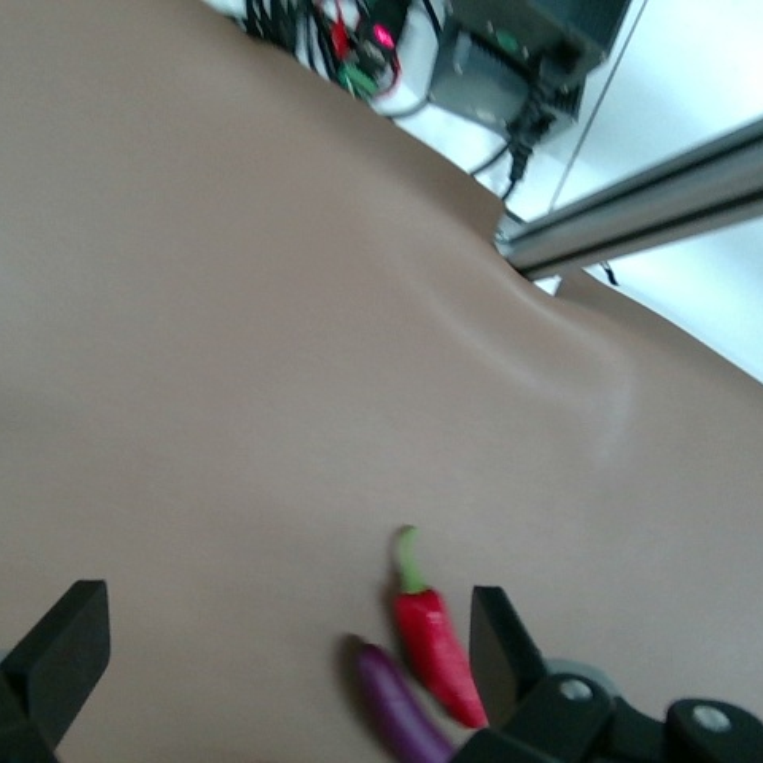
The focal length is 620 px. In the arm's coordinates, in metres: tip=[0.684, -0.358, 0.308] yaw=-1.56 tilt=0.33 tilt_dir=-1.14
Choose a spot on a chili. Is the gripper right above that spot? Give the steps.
Chili: at (439, 658)
Where the gripper would land: (192, 492)
Offset right in the picture ≈ 0.185 m
Offset up in the picture ≈ -0.135 m
Picture right, in the arm's axes = (cos(yaw), sin(yaw)) = (cos(-1.56), sin(-1.56)) = (0.011, -1.000)
Picture up, in the arm's axes = (-sin(yaw), cos(yaw)) = (1.000, 0.011)
Move = offset right * picture right + offset up * picture up = 0.185 * (0.011, -1.000) + (-0.135) * (1.000, 0.011) = (-0.133, -0.186) m
Goal = tip + move = (0.684, -0.358) + (-0.133, -0.186) = (0.551, -0.544) m
Length of the move = sqrt((-0.133)^2 + (-0.186)^2) = 0.229 m
Lined up (within 0.02 m)? 0.229 >= 0.02, so no
